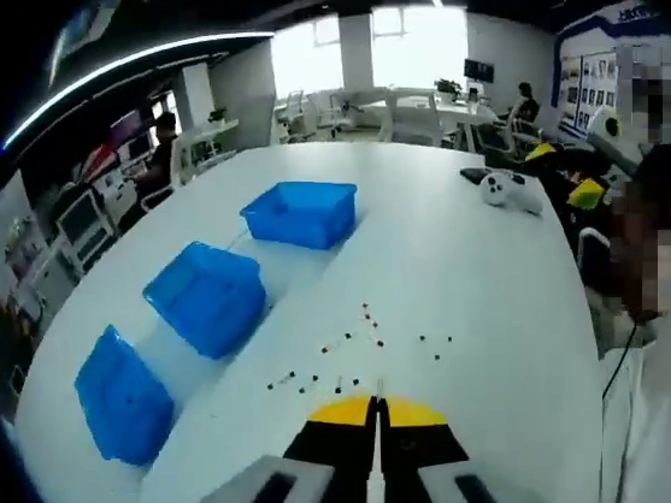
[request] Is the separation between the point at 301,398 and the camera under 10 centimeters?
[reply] No.
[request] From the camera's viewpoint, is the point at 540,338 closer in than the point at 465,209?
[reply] Yes.
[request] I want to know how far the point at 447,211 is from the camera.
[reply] 42.4 centimeters.
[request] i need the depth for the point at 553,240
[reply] 32.7 centimeters.
